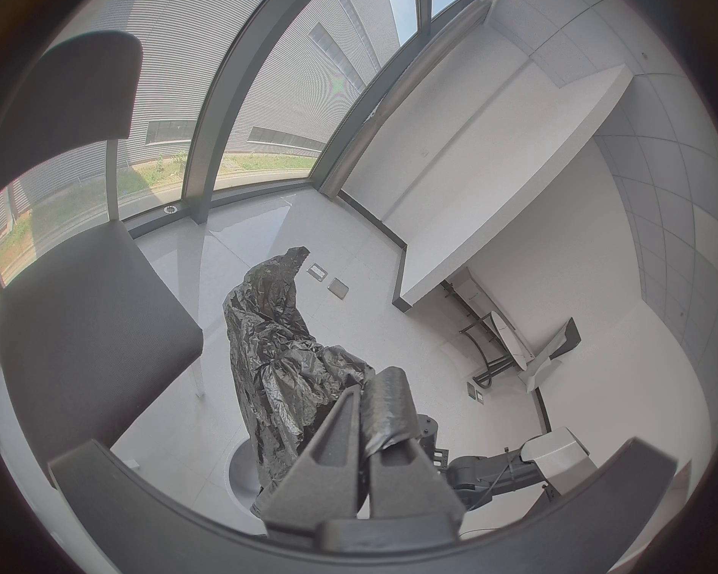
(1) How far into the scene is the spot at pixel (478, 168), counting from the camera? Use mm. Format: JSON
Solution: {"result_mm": 1802}
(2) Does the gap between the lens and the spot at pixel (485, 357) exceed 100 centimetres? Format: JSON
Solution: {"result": true}
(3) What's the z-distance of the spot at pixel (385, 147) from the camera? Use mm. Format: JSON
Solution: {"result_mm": 1938}
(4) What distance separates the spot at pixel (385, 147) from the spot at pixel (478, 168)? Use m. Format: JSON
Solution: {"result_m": 1.094}
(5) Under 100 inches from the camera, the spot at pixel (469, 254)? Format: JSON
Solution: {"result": true}
